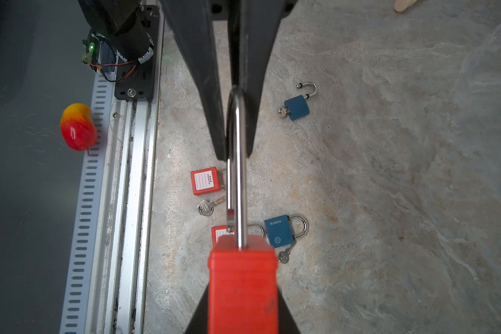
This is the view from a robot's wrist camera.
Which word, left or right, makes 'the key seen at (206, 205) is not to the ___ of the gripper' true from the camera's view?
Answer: Right
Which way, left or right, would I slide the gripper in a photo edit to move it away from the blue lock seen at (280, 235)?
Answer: Left
